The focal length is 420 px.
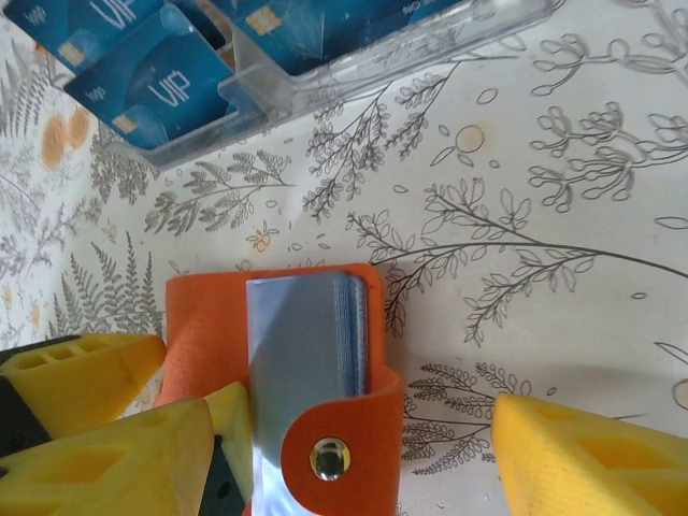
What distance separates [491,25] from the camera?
0.129 metres

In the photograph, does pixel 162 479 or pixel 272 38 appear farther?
pixel 272 38

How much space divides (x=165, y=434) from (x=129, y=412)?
19.6cm

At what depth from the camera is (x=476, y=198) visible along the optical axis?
5.14 inches

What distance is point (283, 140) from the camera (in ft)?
0.583

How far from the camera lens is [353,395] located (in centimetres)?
13.7

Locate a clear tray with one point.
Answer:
(430, 43)

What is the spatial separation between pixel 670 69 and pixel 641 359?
0.241 ft

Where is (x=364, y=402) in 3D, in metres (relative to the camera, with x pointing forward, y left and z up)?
(0.105, -0.004, -0.036)

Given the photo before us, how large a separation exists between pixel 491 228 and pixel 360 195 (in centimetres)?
5.0

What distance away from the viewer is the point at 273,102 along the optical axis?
0.169m

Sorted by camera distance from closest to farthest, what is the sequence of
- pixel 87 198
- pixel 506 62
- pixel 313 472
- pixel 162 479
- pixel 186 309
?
pixel 162 479
pixel 313 472
pixel 506 62
pixel 186 309
pixel 87 198

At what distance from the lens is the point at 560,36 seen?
0.119m

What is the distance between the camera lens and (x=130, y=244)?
24.3 centimetres

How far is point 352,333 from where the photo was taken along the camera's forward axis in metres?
0.138

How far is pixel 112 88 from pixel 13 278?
254mm

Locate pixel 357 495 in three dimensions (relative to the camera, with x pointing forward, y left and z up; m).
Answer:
(0.103, -0.003, -0.058)

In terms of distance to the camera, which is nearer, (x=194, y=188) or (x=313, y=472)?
(x=313, y=472)
